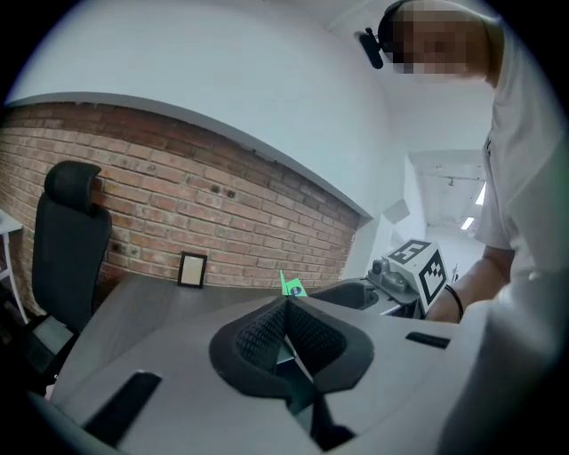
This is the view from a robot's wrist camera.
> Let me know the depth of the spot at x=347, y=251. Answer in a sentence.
The camera's distance to the spot at x=347, y=251 comes out to 110.1 centimetres.
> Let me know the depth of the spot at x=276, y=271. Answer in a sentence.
The camera's distance to the spot at x=276, y=271 comes out to 76.1 centimetres.
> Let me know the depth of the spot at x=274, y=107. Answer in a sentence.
The camera's distance to the spot at x=274, y=107 comes out to 46.5 centimetres.
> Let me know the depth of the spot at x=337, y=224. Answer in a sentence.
The camera's distance to the spot at x=337, y=224 comes out to 97.7 centimetres.
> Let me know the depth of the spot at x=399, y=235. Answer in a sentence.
The camera's distance to the spot at x=399, y=235 comes out to 143.6 centimetres.
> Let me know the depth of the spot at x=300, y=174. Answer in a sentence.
The camera's distance to the spot at x=300, y=174 comes out to 74.3 centimetres.
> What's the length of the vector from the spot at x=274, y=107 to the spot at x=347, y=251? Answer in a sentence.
distance from the spot at x=274, y=107 to the spot at x=347, y=251 is roughly 114.4 centimetres
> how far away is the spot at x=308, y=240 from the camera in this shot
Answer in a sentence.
From the viewpoint of this photo, the spot at x=308, y=240 is 85.0 centimetres away.
